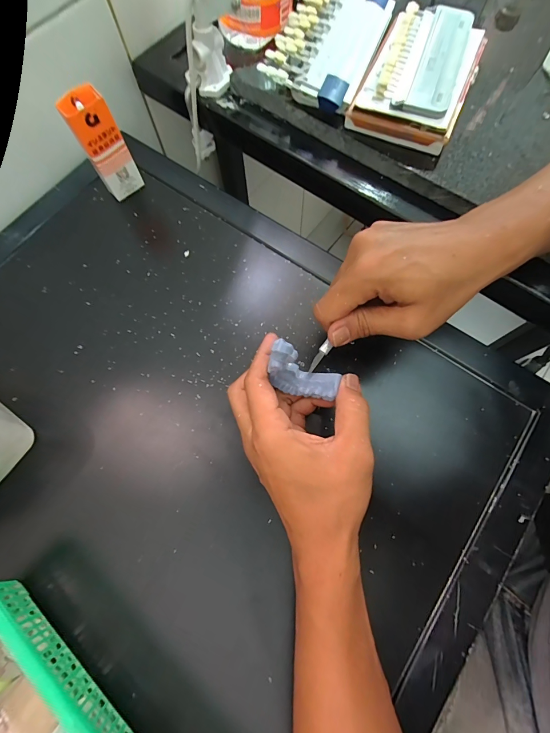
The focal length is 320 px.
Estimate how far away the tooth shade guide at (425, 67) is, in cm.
31.0
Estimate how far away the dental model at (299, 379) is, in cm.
25.1
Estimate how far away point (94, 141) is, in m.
0.325
